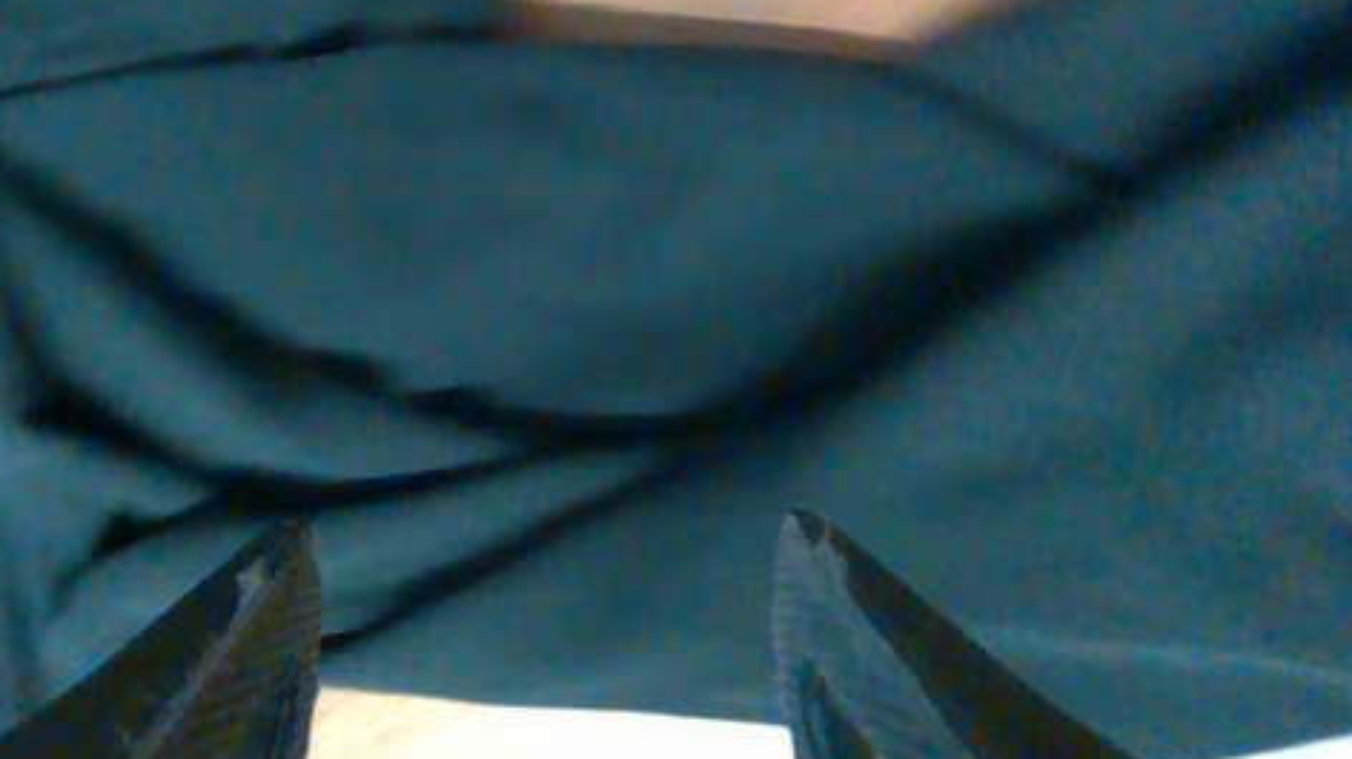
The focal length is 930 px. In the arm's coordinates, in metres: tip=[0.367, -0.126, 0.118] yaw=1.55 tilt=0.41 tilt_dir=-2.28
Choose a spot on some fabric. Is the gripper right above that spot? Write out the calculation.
Fabric: at (184, 253)
Spot straight below the gripper: (719, 309)
Offset right in the picture: about -0.140 m
Offset up in the picture: about 0.005 m
Picture right, in the arm's axes = (cos(yaw), sin(yaw)) = (cos(1.55), sin(1.55)) = (0.021, 1.000)
Picture up, in the arm's axes = (-sin(yaw), cos(yaw)) = (-1.000, 0.021)
Move = offset right * picture right + offset up * picture up = -0.140 * (0.021, 1.000) + 0.005 * (-1.000, 0.021) = (-0.008, -0.140) m
Goal = tip + move = (0.367, -0.126) + (-0.008, -0.140) = (0.359, -0.266) m
Length of the move = sqrt((-0.008)^2 + (-0.140)^2) = 0.140 m
Lined up (within 0.02 m)? 0.140 >= 0.02, so no
